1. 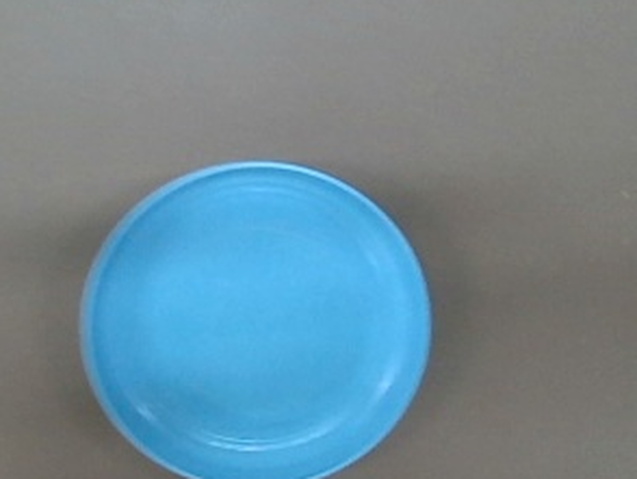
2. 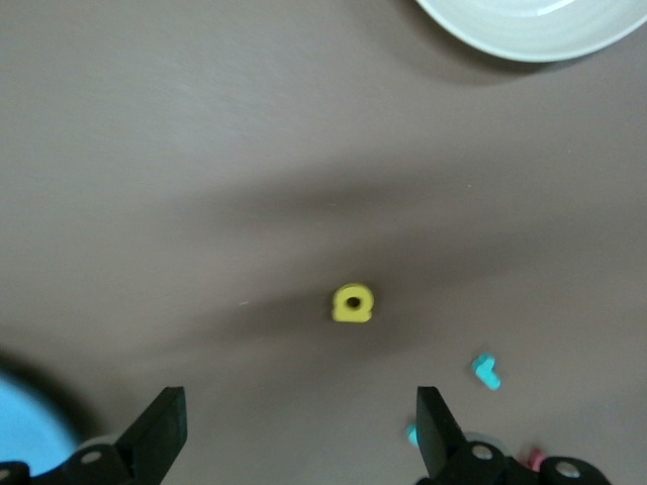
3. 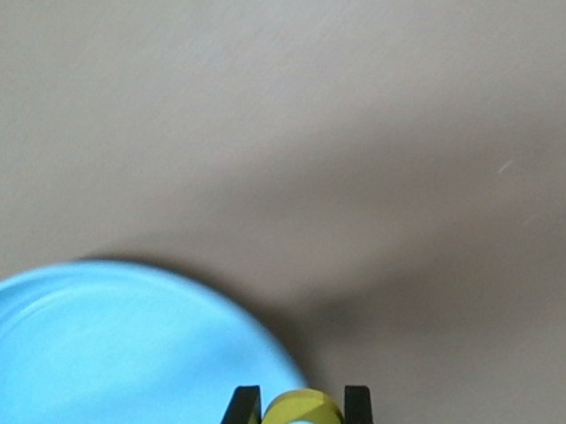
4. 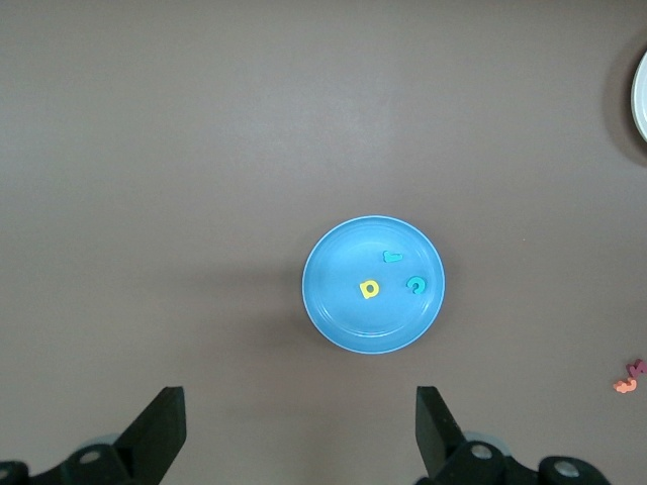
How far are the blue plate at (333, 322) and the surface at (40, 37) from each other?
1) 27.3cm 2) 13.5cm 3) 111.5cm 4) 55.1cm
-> 4) 55.1cm
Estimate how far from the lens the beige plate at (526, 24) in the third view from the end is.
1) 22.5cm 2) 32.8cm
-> 1) 22.5cm
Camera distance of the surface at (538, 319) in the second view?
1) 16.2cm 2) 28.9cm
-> 2) 28.9cm
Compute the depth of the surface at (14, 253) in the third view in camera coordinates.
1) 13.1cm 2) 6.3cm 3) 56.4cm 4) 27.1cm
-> 4) 27.1cm
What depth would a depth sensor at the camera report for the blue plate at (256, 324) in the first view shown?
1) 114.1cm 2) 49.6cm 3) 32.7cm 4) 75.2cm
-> 2) 49.6cm
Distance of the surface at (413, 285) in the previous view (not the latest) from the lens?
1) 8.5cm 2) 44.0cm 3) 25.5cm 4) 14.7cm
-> 3) 25.5cm
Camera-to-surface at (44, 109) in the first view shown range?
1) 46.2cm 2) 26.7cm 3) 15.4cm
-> 1) 46.2cm
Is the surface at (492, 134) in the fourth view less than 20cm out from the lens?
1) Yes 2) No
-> 2) No
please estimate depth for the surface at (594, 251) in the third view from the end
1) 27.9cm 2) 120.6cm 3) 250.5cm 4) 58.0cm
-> 1) 27.9cm
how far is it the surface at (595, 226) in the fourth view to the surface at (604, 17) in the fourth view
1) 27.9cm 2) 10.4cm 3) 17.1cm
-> 1) 27.9cm
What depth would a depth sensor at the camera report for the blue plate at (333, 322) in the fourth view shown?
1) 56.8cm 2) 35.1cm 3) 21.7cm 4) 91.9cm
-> 1) 56.8cm
